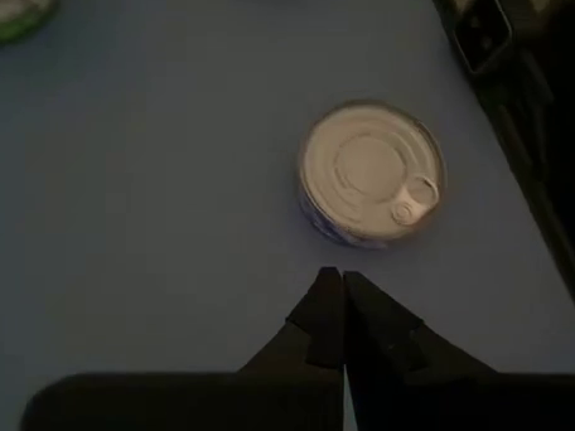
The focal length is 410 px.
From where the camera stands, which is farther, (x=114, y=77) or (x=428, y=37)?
(x=428, y=37)

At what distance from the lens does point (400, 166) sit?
23.4 cm

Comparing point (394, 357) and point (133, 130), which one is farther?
point (133, 130)

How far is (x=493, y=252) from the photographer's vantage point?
0.254 metres

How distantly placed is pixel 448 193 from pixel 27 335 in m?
0.257

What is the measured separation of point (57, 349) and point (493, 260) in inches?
10.14

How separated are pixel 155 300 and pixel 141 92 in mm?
130

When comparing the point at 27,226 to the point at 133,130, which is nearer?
the point at 27,226

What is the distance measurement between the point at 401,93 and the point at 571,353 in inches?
7.83

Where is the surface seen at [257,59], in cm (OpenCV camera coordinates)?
(-1.9, -10.4, 27.6)

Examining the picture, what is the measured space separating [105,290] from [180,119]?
111 mm

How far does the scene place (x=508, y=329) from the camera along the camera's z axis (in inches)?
9.47

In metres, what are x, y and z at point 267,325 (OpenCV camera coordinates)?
(-0.011, 0.062, 0.230)

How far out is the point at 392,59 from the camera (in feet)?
0.937

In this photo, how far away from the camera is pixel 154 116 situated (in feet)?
0.847

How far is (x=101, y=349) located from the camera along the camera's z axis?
8.65 inches

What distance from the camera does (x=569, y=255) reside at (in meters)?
0.256

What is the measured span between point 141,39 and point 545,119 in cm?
27.1

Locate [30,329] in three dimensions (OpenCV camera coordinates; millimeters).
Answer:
(-135, 60, 220)

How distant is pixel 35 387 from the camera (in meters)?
0.213

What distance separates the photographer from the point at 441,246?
9.92 inches

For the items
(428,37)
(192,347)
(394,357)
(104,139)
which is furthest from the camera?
(428,37)

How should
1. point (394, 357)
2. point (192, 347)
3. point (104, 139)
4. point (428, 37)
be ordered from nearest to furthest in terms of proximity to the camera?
point (394, 357) < point (192, 347) < point (104, 139) < point (428, 37)
